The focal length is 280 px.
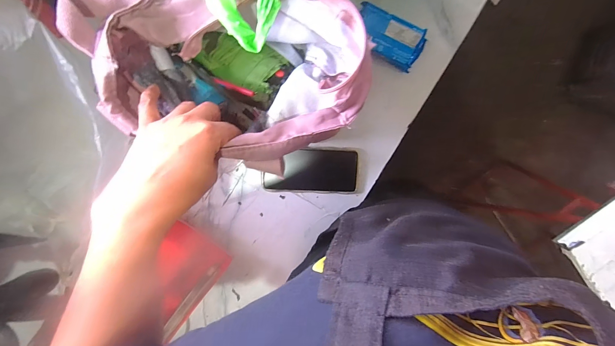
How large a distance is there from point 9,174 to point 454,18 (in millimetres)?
703

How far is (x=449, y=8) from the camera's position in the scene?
457 millimetres

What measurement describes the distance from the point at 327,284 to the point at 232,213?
0.373 meters

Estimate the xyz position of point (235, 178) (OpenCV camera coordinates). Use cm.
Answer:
(-13.1, 1.1, 50.9)

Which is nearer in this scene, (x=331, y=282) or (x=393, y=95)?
(x=331, y=282)

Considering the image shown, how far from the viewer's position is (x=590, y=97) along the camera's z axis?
3.519 feet

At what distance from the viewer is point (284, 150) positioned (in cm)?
28.5

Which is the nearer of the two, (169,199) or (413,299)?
(413,299)

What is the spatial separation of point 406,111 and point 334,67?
0.733 feet

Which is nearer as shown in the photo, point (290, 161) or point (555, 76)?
point (290, 161)

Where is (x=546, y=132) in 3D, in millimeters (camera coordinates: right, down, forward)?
(1070, -181, 1256)

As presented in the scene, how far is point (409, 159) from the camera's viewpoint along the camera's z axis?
1492 millimetres

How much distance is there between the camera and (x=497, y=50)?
138.4cm

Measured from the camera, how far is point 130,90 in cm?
29.0

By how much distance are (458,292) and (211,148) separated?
20.8cm

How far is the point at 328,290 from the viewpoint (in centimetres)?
17.2

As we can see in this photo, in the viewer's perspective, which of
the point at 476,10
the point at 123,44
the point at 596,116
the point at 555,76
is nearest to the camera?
the point at 123,44

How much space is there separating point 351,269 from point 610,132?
135.5cm

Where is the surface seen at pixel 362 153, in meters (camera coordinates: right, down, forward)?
(0.097, -0.035, 0.499)

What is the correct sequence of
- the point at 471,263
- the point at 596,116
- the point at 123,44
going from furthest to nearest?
the point at 596,116, the point at 123,44, the point at 471,263

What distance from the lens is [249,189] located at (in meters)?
0.514

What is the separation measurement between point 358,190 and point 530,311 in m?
0.353

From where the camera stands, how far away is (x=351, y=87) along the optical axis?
0.870 ft
